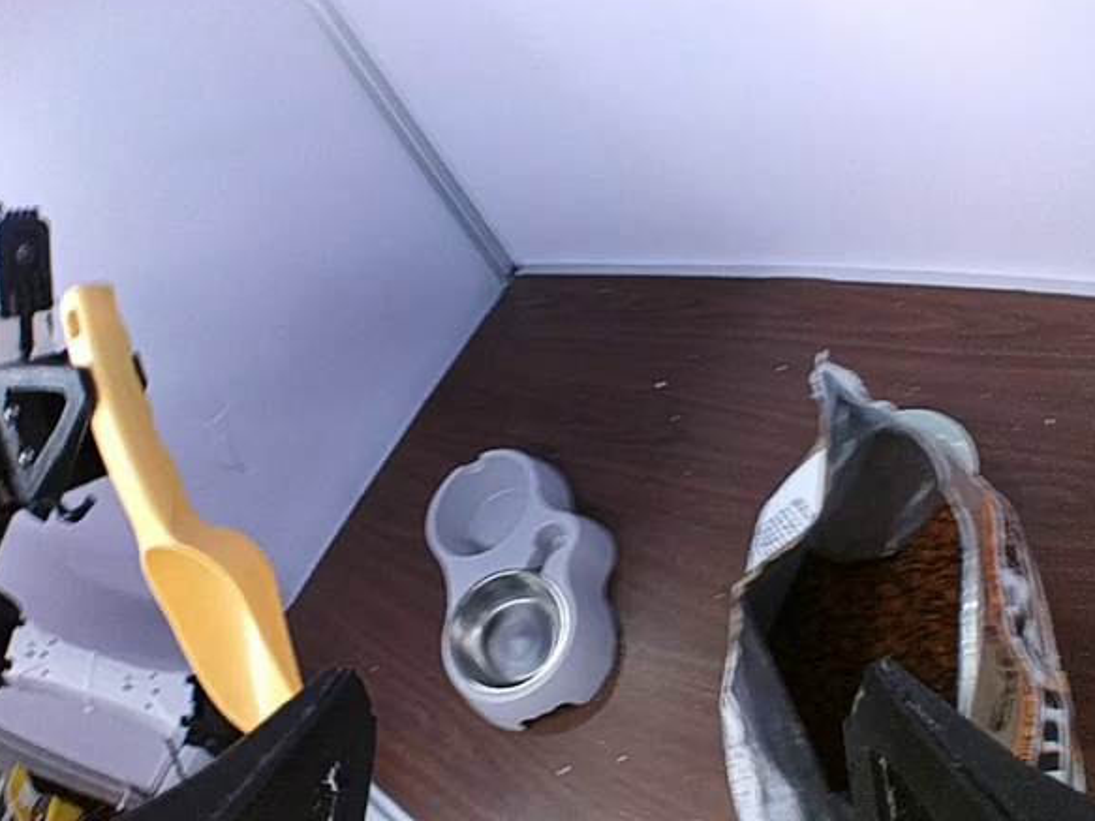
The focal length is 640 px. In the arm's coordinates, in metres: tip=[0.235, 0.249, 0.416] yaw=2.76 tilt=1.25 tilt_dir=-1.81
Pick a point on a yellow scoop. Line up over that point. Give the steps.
Yellow scoop: at (211, 581)
Where the gripper would land: (836, 820)
Offset right in the picture ≈ -0.197 m
Offset up in the picture ≈ 0.070 m
Picture right, in the arm's axes = (cos(yaw), sin(yaw)) = (cos(2.76), sin(2.76)) = (-0.928, 0.372)
Picture up, in the arm's axes = (-sin(yaw), cos(yaw)) = (-0.372, -0.928)
Move = offset right × picture right + offset up × picture up = -0.197 × (-0.928, 0.372) + 0.070 × (-0.372, -0.928) = (0.157, -0.138) m
Goal = tip + move = (0.235, 0.249) + (0.157, -0.138) = (0.392, 0.111) m
Length of the move = √(0.157² + (-0.138)²) = 0.209 m
Lined up before moving (within 0.02 m)? 0.209 ≥ 0.02, so no
